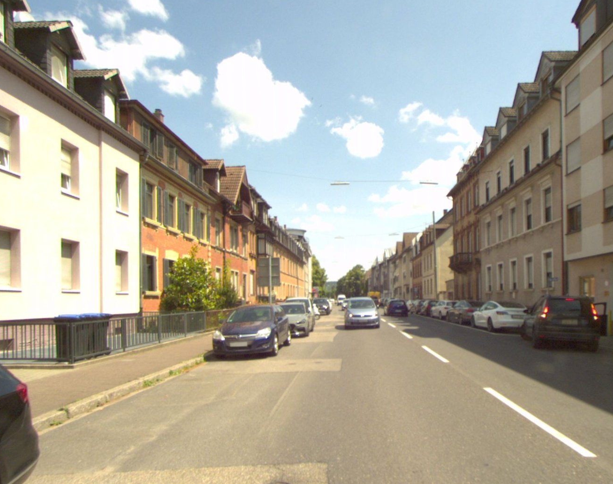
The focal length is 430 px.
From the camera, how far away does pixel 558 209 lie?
2013cm

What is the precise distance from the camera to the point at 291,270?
59.0m

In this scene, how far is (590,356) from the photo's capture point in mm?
11221

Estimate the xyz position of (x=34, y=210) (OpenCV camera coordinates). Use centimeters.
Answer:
(-761, -78, 1323)

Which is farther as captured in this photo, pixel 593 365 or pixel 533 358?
pixel 533 358

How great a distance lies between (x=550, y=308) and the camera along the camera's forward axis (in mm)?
11555

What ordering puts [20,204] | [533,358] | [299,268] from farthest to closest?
[299,268]
[20,204]
[533,358]

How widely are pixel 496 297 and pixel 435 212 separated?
2216 centimetres

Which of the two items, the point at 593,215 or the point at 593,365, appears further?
the point at 593,215

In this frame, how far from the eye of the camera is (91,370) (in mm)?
10010

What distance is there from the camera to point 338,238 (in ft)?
175

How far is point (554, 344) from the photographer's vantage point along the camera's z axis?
11.9m

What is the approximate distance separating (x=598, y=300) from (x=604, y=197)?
165 inches

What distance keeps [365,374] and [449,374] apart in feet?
5.85

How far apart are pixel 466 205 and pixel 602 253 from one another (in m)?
22.6

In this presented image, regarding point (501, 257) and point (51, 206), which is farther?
point (501, 257)

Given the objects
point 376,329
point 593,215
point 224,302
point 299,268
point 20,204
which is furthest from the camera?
point 299,268

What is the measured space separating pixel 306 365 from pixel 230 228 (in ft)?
72.4

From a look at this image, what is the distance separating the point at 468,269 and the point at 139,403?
32.2 meters

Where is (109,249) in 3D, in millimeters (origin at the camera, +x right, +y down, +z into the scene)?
(-7063, 387, 16487)

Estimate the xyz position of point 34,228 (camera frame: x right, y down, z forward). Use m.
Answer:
(-7.64, -0.27, 13.21)

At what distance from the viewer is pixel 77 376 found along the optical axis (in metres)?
9.27

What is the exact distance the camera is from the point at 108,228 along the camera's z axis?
16.7 m
